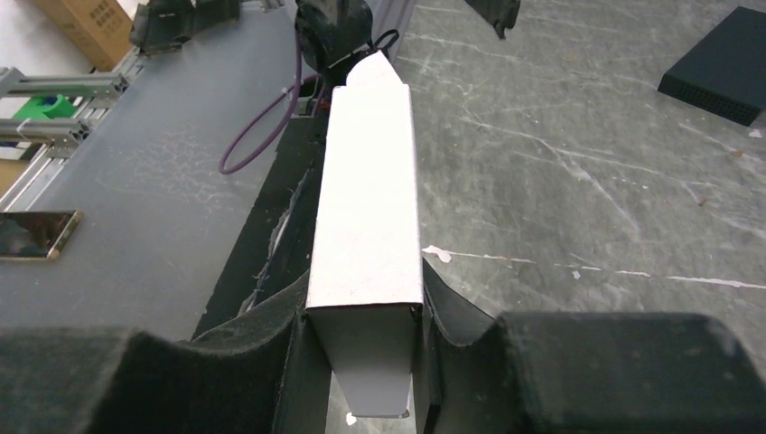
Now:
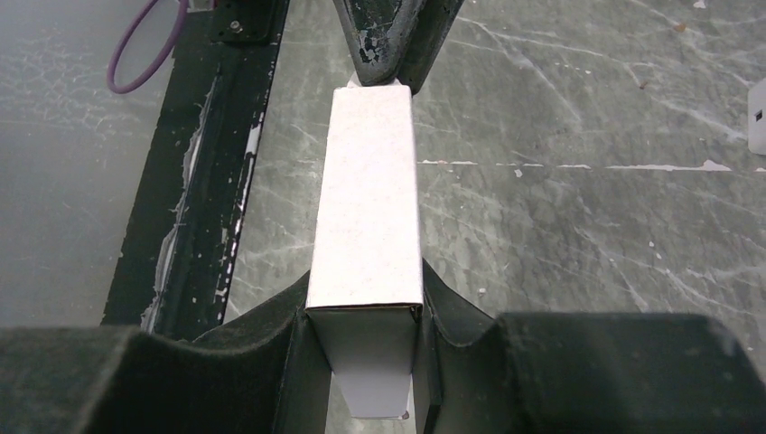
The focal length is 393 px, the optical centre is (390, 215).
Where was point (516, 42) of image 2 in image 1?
[574, 157]
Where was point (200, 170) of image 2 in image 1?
[283, 245]
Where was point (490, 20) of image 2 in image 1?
[550, 137]
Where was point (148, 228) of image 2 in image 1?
[232, 290]
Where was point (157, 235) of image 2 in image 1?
[238, 297]
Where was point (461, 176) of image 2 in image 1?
[519, 273]
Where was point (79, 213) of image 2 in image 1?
[178, 271]
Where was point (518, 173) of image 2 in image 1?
[576, 274]
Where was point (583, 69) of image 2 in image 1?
[639, 184]
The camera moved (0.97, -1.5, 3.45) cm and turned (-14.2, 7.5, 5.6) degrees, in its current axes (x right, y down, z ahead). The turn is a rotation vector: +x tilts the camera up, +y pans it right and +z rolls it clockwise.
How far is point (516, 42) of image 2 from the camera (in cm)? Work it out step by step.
Match in image 1: (574, 157)
Lens distortion: small
Without the rotation = (574, 157) rotated by (14.2, -7.5, -5.6) degrees = (514, 41)
Shift in x = 514 − 516 = -2 px, too small to triangulate
Depth ≈ 39.9 cm
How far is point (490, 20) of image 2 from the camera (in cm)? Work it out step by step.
Match in image 1: (550, 137)
Lens distortion: small
Without the rotation = (550, 137) rotated by (14.2, -7.5, -5.6) degrees = (490, 20)
Shift in x = 490 − 490 = 0 px, too small to triangulate
Depth ≈ 41.2 cm
